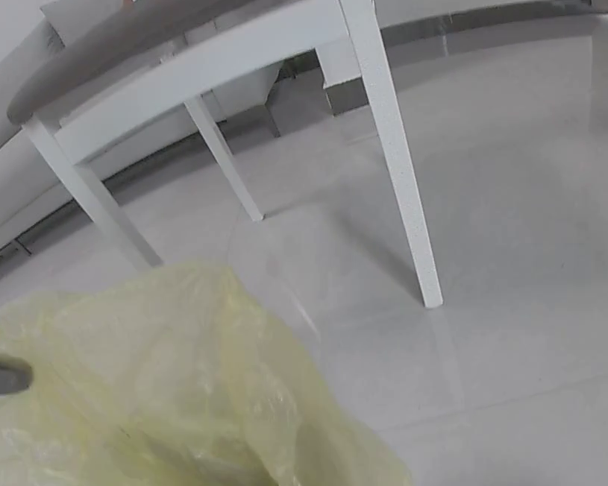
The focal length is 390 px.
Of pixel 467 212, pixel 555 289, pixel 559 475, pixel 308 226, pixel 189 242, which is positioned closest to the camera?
pixel 559 475

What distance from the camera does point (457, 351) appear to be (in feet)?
1.440

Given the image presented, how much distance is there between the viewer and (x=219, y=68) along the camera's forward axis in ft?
1.174

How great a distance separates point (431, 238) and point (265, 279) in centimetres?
30.4

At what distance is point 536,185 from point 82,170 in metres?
0.682

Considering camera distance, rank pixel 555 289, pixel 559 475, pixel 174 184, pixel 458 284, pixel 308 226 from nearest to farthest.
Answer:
pixel 559 475 < pixel 555 289 < pixel 458 284 < pixel 308 226 < pixel 174 184

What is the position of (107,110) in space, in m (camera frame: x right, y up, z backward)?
(-0.194, 0.134, -0.384)

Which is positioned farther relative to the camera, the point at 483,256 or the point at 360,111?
the point at 360,111

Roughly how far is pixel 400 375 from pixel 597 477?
259mm

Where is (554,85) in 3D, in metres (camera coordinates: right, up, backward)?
(0.658, 0.484, -0.943)

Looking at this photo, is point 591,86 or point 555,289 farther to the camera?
point 591,86

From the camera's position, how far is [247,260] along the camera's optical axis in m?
0.798

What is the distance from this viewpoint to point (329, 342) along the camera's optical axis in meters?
0.541

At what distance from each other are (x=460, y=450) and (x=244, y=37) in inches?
17.62

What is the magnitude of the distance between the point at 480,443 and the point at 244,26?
18.03 inches

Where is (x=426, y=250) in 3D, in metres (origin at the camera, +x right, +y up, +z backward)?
(0.145, -0.005, -0.456)

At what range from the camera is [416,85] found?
123.4 centimetres

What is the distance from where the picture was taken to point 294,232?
0.803 metres

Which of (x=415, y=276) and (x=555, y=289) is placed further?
(x=415, y=276)

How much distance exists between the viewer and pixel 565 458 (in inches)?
11.15

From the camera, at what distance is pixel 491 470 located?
0.311 meters

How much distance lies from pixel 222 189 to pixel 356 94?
19.00 inches

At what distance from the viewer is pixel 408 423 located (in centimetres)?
39.5
